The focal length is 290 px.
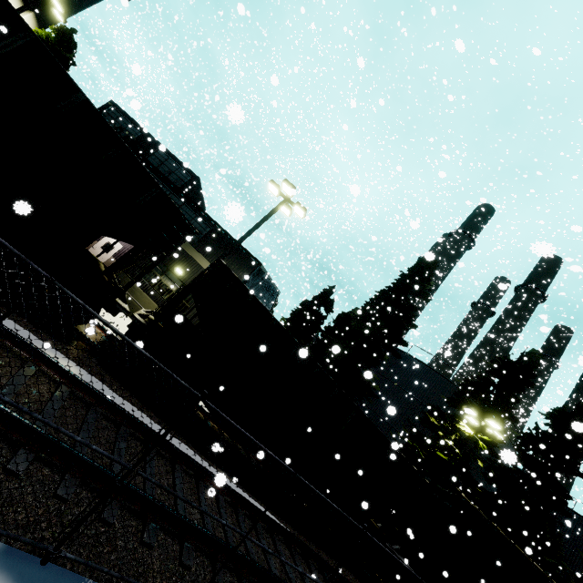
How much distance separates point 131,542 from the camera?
3.99 metres

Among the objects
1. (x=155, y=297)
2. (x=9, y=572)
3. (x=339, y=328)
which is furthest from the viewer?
(x=339, y=328)

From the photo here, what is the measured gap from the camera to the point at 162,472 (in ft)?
19.7

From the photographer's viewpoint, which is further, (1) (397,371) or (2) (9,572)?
(1) (397,371)

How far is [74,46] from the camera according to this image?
18.2 metres

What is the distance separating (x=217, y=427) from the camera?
12125 millimetres

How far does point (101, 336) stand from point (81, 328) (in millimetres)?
995

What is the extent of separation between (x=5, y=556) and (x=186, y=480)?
3.89m

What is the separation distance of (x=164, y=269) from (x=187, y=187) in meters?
8.55

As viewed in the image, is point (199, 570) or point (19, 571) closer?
point (19, 571)

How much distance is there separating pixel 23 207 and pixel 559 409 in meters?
30.3

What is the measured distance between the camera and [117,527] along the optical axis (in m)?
3.97

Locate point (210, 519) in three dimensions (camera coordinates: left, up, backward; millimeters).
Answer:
(1664, -4709, -6016)

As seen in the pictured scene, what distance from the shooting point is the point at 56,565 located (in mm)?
3402

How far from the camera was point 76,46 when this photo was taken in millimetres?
18312

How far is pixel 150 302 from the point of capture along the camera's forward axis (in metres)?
17.3

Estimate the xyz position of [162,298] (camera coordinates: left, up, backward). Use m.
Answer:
(7.69, -0.41, -17.39)

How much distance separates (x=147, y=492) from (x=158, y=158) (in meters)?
25.2

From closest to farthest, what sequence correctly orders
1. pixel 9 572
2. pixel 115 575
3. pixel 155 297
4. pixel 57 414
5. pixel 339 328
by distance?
pixel 9 572
pixel 115 575
pixel 57 414
pixel 155 297
pixel 339 328

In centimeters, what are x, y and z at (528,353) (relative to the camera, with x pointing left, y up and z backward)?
(-1584, -416, -1945)

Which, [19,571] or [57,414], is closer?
[19,571]

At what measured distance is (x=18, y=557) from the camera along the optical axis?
309 centimetres

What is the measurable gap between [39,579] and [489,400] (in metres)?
21.7
